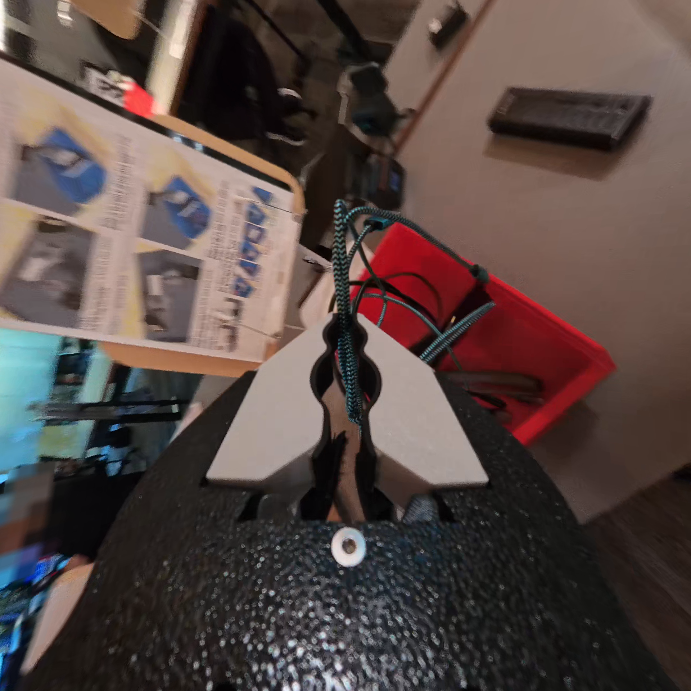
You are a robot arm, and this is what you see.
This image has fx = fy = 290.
In this image, the depth of the instruction sheet at (149, 239) is roughly 0.385 m.
Of the point at (205, 444) and the red bin at (497, 358), the one with the larger depth is the red bin at (497, 358).
From where the picture was taken, the black hub at (568, 116) is about 0.348 m away.
The z-distance from the camera to the counter at (561, 232) is 0.359 m.
From where the picture was taken, the point at (597, 243) is about 0.333 m away.
The counter at (561, 232) and the black hub at (568, 116) are 0.136 m apart.
Looking through the camera, the point at (205, 42) is about 1.228 m away.
